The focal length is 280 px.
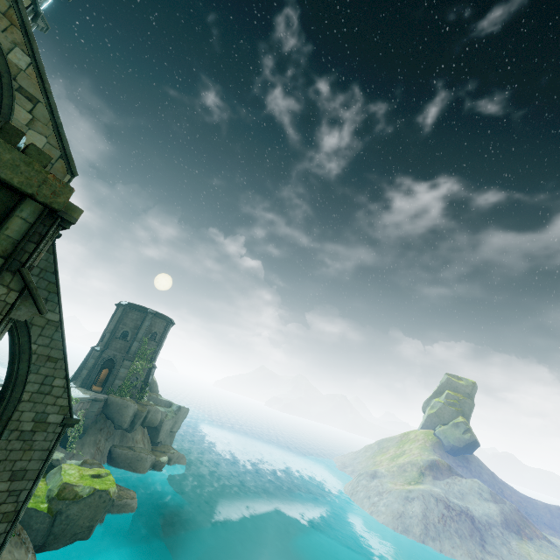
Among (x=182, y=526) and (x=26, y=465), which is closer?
(x=26, y=465)

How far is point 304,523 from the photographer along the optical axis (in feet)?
121

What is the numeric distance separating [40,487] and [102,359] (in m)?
17.7

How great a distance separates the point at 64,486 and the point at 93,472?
190 centimetres

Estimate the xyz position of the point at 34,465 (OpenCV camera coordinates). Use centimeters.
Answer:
(-852, 645, 972)

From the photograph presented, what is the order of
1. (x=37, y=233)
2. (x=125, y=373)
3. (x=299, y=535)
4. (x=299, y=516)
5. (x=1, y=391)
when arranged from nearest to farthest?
(x=37, y=233) < (x=1, y=391) < (x=125, y=373) < (x=299, y=535) < (x=299, y=516)

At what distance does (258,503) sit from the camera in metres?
40.8

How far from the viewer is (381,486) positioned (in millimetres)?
38250

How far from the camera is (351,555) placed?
95.0 feet

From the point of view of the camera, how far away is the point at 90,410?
25.4 meters

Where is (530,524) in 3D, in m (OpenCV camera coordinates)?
(31.56, 30.79, 35.25)

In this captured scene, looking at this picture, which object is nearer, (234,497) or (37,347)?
(37,347)

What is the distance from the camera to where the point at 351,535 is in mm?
31016

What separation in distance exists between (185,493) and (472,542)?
135 ft

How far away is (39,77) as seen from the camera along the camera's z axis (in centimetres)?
965

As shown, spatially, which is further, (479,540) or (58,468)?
(479,540)

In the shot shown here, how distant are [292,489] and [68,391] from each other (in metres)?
56.4

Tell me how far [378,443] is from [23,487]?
6939 centimetres

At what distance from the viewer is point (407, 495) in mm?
35219

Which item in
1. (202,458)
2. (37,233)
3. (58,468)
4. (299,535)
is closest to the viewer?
(37,233)

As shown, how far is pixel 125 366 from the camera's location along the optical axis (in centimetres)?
3025

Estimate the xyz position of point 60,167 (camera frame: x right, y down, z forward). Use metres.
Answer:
(-7.99, -4.10, 10.20)

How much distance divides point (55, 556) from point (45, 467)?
9123 mm
